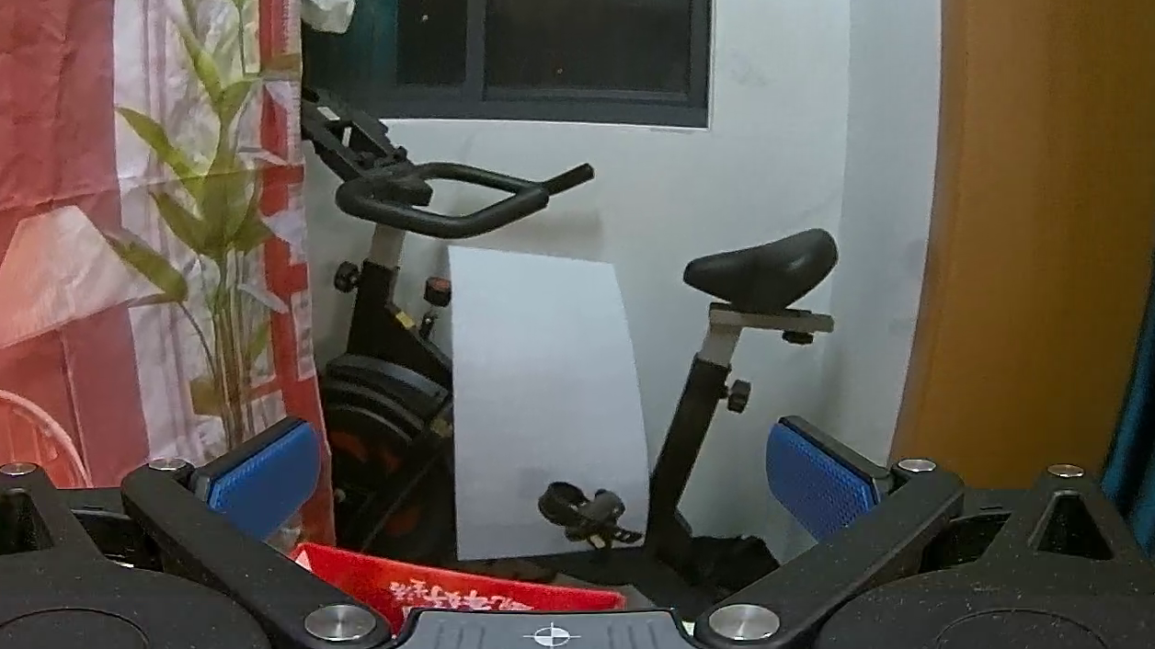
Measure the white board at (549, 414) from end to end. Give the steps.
True size ≈ 53.2 cm
Edges: (546, 257), (553, 553)
Apparent size = √((553 - 546)² + (553 - 257)²) = 296 px
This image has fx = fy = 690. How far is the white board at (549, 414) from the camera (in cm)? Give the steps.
Distance from the camera = focal length · true size / apparent size = 690 · 53.2 / 296 = 124.0 cm
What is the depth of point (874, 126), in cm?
103.1
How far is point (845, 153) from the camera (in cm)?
123.8
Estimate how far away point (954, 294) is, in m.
0.677
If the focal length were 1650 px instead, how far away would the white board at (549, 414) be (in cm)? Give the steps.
Distance from the camera = focal length · true size / apparent size = 1650 · 53.2 / 296 = 296.6 cm
